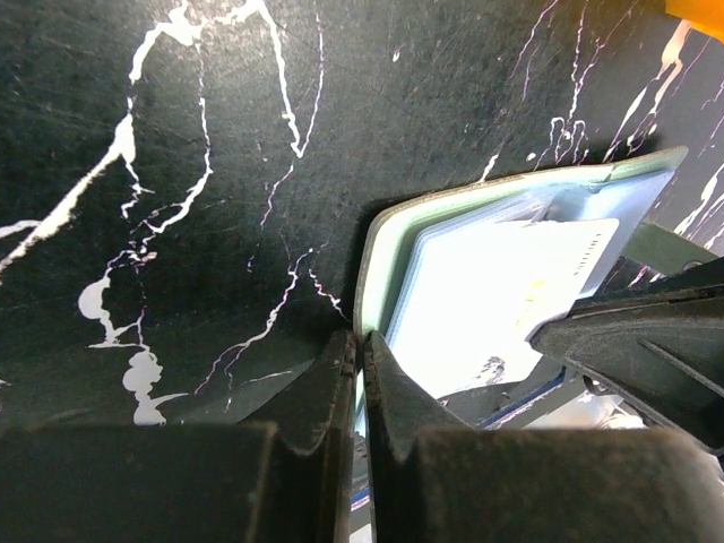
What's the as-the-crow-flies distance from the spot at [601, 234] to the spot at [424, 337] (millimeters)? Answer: About 83 mm.
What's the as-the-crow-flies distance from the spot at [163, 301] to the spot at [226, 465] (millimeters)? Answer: About 76 mm.
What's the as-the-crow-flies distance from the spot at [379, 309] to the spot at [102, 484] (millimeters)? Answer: About 109 mm.
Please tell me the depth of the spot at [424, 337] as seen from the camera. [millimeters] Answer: About 155 mm.
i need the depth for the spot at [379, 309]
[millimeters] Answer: About 137 mm.
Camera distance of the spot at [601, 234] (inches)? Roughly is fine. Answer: About 7 in.
